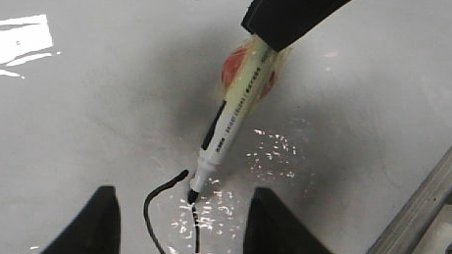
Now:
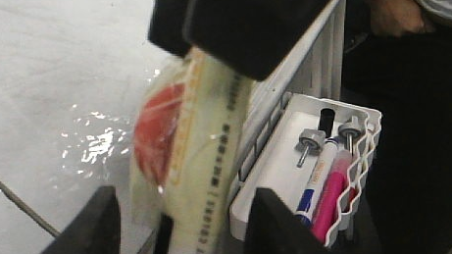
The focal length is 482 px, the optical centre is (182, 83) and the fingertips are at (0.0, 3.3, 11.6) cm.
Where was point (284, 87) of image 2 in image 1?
[444, 199]
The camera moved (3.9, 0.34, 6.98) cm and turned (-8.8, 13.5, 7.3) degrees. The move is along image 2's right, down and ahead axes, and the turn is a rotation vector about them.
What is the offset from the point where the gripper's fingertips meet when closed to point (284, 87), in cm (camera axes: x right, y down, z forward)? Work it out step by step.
In image 1: (444, 199)
Lens distortion: small, but the point shifts too little to triangulate reliably
Depth by eye: about 34.0 cm
Right of the camera = (x - centre x) * depth / focal length = (284 - 182) * 34.0 / 482 = 7.2 cm
Down from the camera = (y - centre y) * depth / focal length = (87 - 83) * 34.0 / 482 = 0.3 cm
From the fingertips = (right, down, depth) - fingertips = (7.2, 0.3, 34.0) - (0.0, 3.3, 11.6) = (7.2, -3.0, 22.4) cm
Would closing now pinch that exact spot? no
